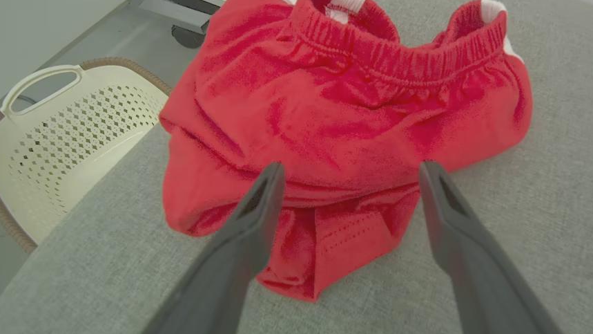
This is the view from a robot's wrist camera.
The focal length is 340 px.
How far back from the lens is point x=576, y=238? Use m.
It's roughly 0.137 m from the lens.
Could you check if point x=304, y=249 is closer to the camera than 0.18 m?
Yes
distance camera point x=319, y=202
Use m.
Around 0.145 m.
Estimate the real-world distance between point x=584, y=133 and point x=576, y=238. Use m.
I get 0.069 m.
